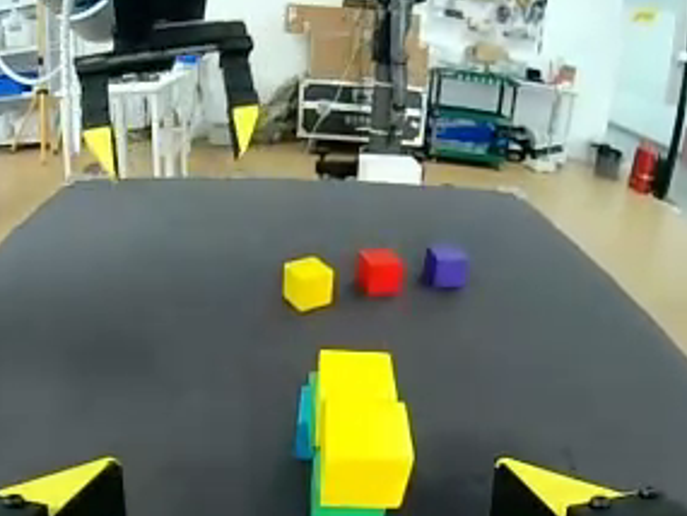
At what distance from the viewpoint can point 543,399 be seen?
1.077ft

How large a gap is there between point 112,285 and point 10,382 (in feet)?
0.474

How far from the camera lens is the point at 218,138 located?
4083 mm

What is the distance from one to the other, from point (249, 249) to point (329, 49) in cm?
385.9

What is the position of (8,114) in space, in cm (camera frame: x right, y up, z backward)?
(-296.0, 133.4, -371.2)

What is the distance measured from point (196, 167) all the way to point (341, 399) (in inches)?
137.98

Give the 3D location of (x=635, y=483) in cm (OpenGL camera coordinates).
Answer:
(18.1, -13.5, -25.3)

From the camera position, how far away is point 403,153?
2902mm

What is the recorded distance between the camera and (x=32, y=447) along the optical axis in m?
0.242

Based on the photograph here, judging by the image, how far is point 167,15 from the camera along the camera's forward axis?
326mm

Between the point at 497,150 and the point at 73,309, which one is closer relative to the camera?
the point at 73,309

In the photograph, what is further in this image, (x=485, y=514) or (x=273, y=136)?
(x=273, y=136)

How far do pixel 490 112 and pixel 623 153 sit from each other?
134.2cm

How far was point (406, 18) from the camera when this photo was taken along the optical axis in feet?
7.717

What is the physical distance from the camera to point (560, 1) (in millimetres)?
4137

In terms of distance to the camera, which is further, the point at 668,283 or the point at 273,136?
the point at 273,136

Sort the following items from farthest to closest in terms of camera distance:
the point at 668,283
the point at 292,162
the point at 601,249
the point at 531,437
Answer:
the point at 292,162, the point at 601,249, the point at 668,283, the point at 531,437

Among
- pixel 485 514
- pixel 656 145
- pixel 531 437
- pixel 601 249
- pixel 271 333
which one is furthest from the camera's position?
pixel 656 145

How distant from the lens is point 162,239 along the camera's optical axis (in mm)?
509

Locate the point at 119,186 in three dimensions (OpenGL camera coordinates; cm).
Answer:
(-30.7, 10.1, -65.1)

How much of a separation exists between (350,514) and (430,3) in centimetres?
468.0

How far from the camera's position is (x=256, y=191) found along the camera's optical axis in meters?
0.661

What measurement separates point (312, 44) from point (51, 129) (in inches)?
89.43
